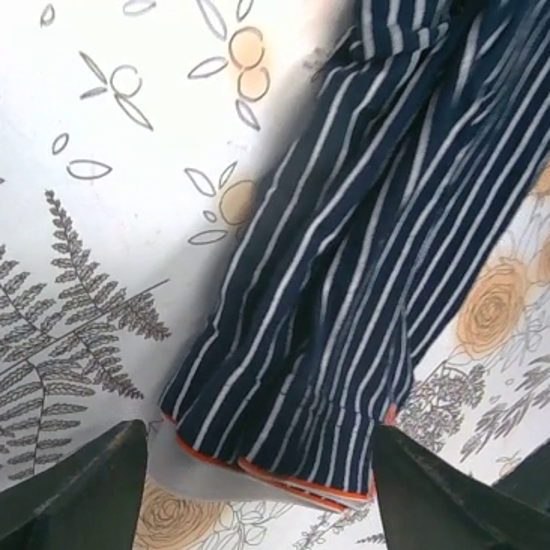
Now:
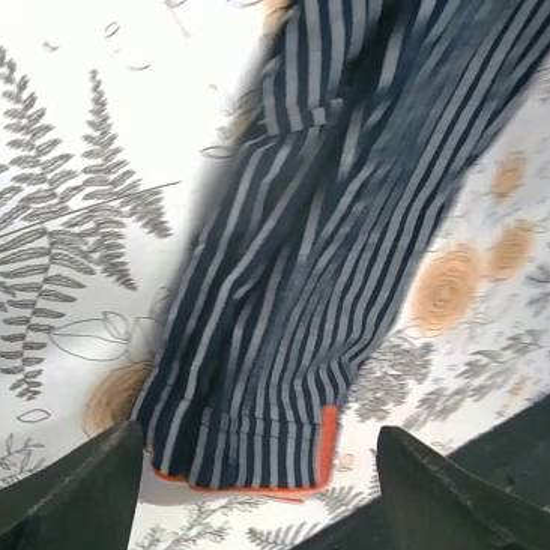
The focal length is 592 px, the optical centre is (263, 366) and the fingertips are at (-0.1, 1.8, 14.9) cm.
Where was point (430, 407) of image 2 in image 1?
[490, 427]
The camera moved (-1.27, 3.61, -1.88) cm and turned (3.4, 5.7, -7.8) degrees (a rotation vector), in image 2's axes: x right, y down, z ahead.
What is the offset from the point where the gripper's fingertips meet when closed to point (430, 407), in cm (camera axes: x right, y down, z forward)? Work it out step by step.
Same point in image 1: (490, 427)
Lens distortion: small
Without the rotation = (490, 427) rotated by (-3.4, -5.7, 7.8) degrees = (414, 486)
Shift in y = 486 - 407 = 79 px
Pixels from centre = 486 - 366 = 120 px
Depth = (focal length * move down - pixels from centre * move ahead) / shift = (592 * 3.61 - 120 * (-1.88)) / 79 = (2137.12 - (-225.6)) / 79 = 2362.72 / 79 = 29.9 cm
Right of the camera = (x - centre x) * depth / focal length = (430 - 263) * 29.9 / 592 = 8.4 cm
Down from the camera = (y - centre y) * depth / focal length = (407 - 366) * 29.9 / 592 = 2.1 cm
Offset = (right, down, depth) - fingertips = (8.4, 2.1, 29.9) - (-0.1, 1.8, 14.9) = (8.5, 0.3, 15.0) cm
Between the fingers? no
